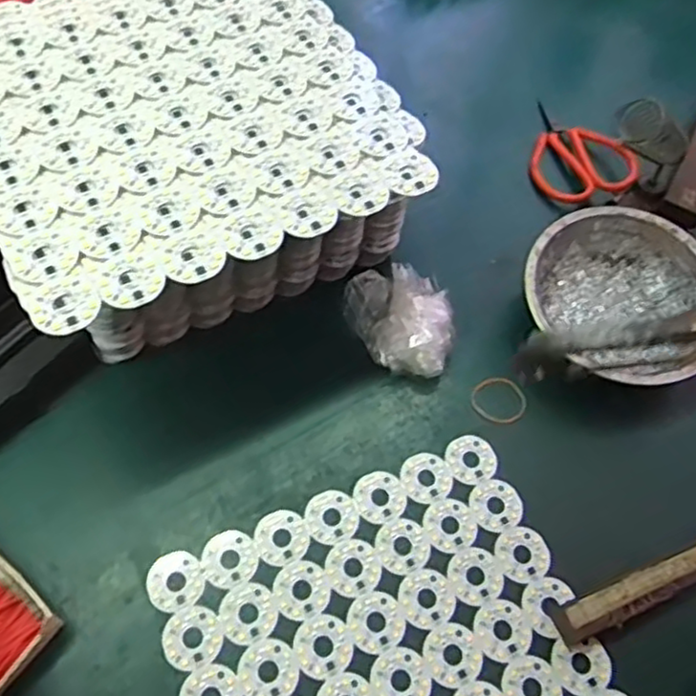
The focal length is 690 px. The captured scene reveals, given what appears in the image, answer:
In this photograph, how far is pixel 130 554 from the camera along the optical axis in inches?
15.09

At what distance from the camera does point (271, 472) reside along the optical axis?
41.2 centimetres

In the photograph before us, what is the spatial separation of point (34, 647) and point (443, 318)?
29.1 centimetres

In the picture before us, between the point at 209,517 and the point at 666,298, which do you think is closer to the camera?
the point at 209,517

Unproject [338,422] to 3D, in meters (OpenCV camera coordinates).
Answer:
(-0.006, 0.046, 0.432)

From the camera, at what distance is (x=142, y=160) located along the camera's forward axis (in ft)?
1.16

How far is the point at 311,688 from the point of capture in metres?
0.36

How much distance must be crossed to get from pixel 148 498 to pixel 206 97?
0.758ft

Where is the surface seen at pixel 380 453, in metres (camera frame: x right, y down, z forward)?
(0.020, 0.064, 0.420)

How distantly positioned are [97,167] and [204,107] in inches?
2.69

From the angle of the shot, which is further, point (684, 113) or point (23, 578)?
point (684, 113)

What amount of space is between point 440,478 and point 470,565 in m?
0.05

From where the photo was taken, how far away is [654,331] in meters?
0.27

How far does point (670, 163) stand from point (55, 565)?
479 mm

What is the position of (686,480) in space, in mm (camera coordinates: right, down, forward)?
(211, 82, 429)

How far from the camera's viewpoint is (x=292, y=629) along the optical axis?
36.8cm

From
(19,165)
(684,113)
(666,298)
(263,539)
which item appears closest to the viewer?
(19,165)

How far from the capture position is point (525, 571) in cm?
39.0

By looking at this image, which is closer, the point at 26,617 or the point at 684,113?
the point at 26,617

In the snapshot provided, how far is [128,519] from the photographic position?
0.39 meters

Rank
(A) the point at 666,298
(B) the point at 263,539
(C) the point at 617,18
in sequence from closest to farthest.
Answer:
(B) the point at 263,539 < (A) the point at 666,298 < (C) the point at 617,18

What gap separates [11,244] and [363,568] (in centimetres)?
24.8

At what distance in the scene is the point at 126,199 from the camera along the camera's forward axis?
0.34 meters
